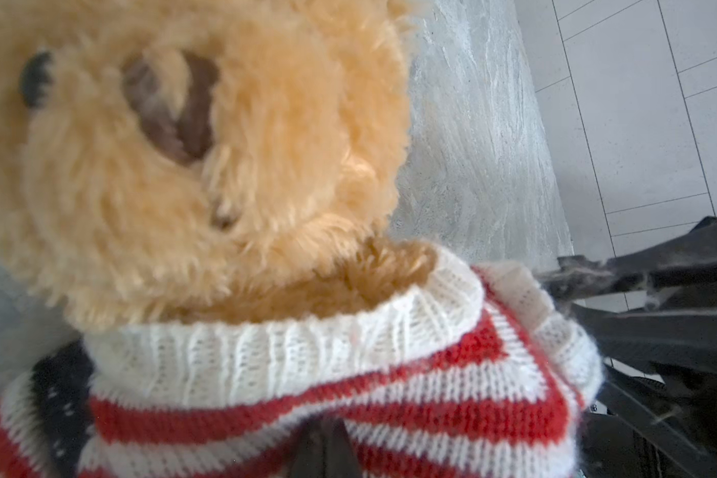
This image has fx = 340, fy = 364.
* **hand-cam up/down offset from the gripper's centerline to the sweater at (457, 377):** up: 25 mm
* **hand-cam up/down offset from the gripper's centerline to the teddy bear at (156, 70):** up: 86 mm
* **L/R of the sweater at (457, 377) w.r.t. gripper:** right
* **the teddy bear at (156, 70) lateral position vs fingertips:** left: 29 mm
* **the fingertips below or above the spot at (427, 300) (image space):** below
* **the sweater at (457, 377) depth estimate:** 80 mm
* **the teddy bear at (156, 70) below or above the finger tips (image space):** above
